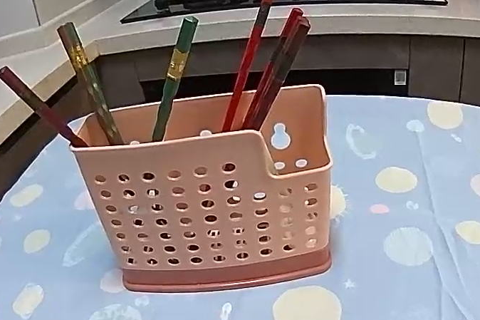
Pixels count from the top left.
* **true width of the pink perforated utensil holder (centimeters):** 17.9
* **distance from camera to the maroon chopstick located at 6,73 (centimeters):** 23.4
